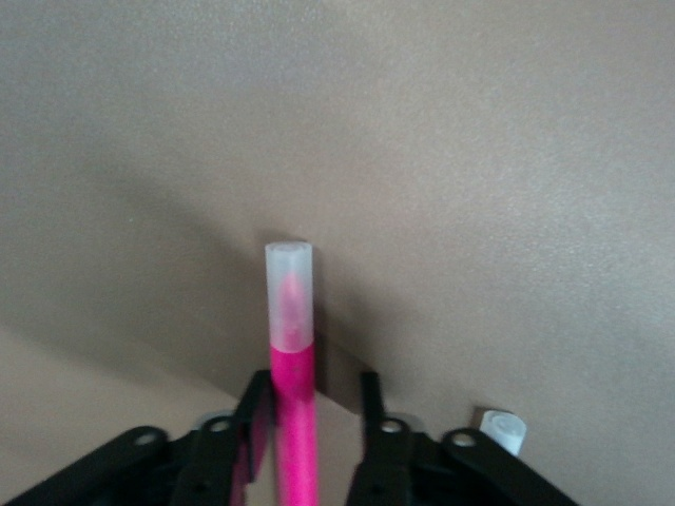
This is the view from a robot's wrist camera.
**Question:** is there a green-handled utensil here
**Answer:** No.

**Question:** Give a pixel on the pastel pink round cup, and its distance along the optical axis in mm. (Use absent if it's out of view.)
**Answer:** absent

